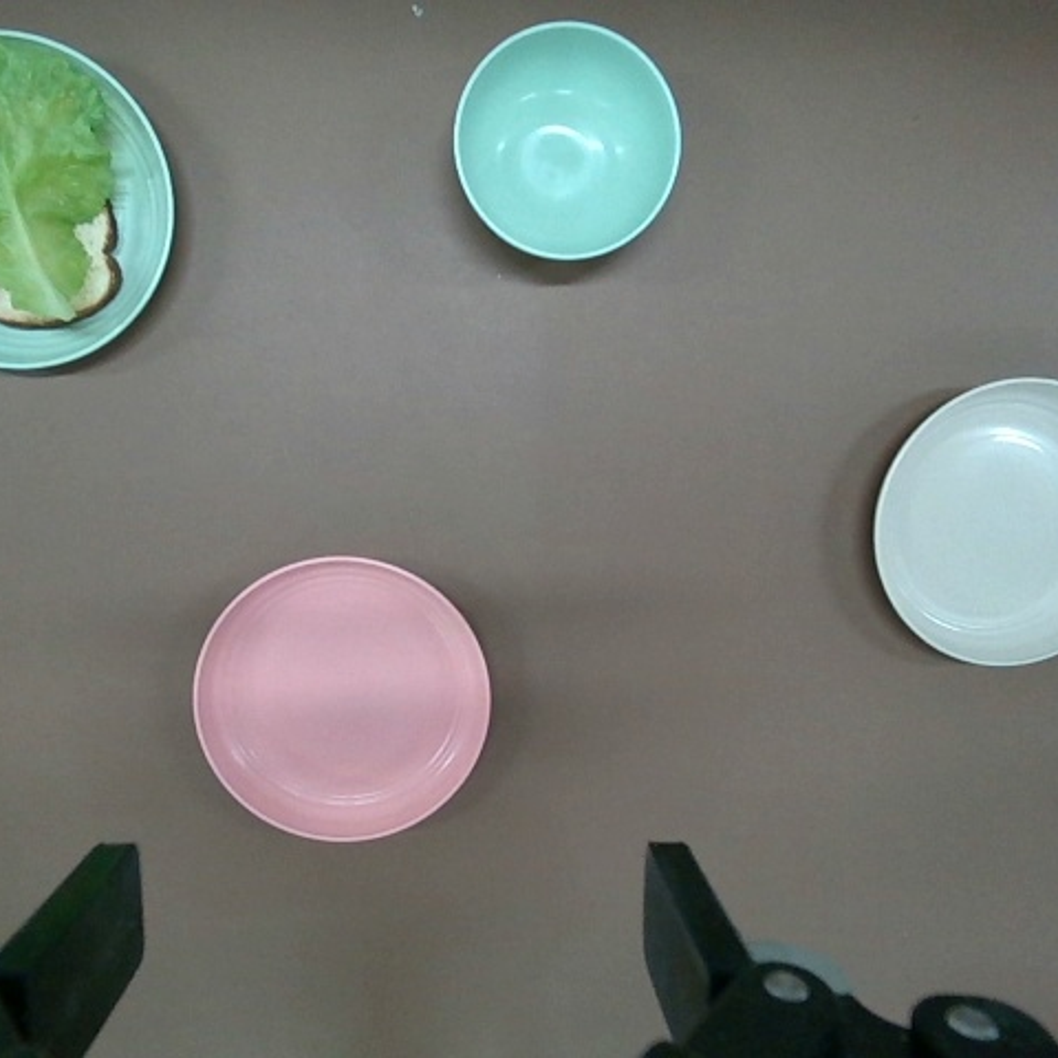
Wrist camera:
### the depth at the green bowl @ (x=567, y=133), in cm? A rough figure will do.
Somewhere near 54 cm.

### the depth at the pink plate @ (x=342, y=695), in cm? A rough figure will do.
Somewhere near 59 cm.

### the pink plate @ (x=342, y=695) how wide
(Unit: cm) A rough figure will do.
Looks like 20 cm.

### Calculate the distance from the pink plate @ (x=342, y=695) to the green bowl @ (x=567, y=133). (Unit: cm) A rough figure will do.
My estimate is 40 cm.

